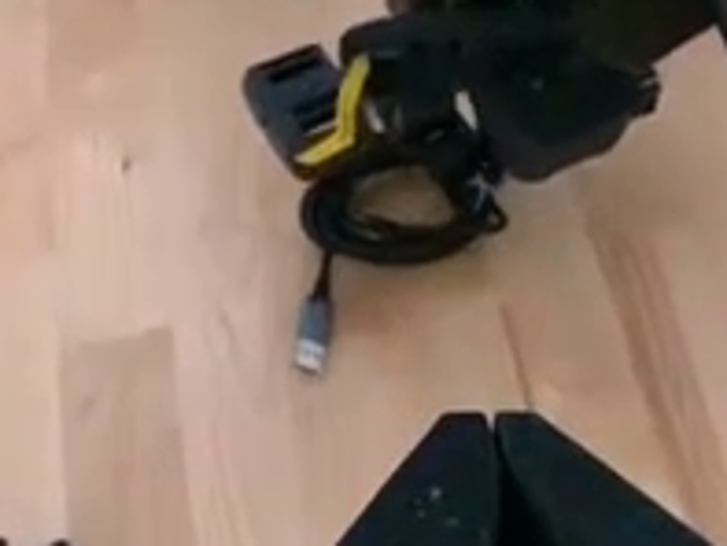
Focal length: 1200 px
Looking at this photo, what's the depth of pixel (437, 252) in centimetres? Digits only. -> 52.7
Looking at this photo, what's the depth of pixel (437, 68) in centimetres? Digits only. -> 45.5
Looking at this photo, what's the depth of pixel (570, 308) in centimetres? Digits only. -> 52.2
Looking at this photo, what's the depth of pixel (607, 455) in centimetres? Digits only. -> 48.4
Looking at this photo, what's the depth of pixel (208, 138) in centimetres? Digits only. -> 58.6
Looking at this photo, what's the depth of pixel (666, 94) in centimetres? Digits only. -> 58.5
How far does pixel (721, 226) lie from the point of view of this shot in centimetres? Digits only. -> 54.1
